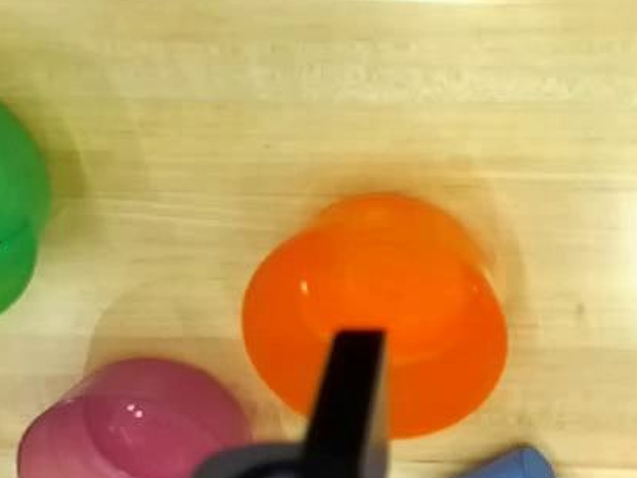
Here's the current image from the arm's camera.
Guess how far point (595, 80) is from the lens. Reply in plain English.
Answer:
Roughly 47.2cm from the viewpoint.
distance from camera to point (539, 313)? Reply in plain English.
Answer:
53.7cm, roughly.
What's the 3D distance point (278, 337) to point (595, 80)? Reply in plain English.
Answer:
approx 18.4cm
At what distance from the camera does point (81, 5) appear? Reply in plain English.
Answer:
Its depth is about 50.2cm.
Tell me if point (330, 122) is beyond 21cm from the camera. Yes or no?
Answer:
Yes.
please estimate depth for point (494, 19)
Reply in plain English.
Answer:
Approximately 46.7cm.
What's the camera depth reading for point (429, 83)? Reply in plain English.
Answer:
Close to 48.8cm.
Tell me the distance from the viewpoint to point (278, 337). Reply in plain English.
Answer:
The camera is 52.9cm from point (278, 337).
